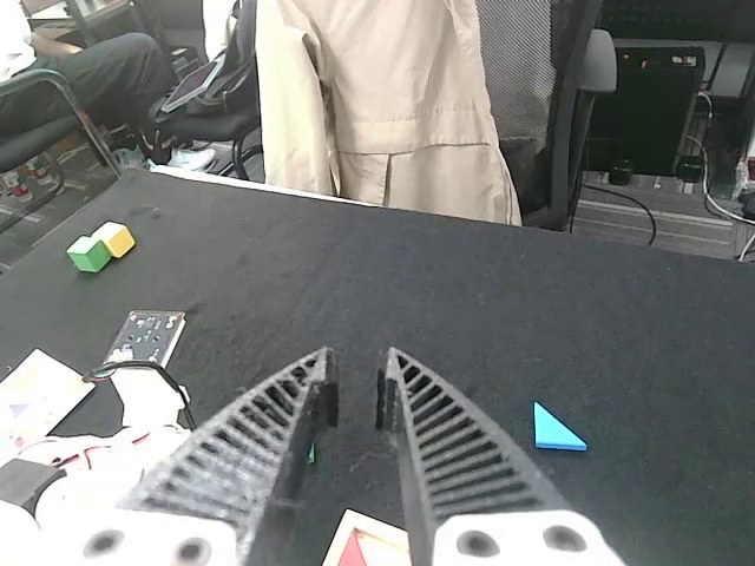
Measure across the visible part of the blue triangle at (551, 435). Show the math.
Real span ≈ 2.5 cm
Edges: (541, 448), (562, 423)
Apparent span = sqrt((562 - 541)^2 + (448 - 423)^2) = 33 px
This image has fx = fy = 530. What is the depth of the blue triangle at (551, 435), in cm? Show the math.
Distance = focal length * real span / apparent span = 530 * 2.5 / 33 = 40.2 cm
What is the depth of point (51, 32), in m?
1.570
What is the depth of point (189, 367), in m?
0.510
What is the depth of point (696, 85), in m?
1.192
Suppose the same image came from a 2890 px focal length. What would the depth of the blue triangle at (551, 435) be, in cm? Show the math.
Distance = focal length * real span / apparent span = 2890 * 2.5 / 33 = 218.9 cm
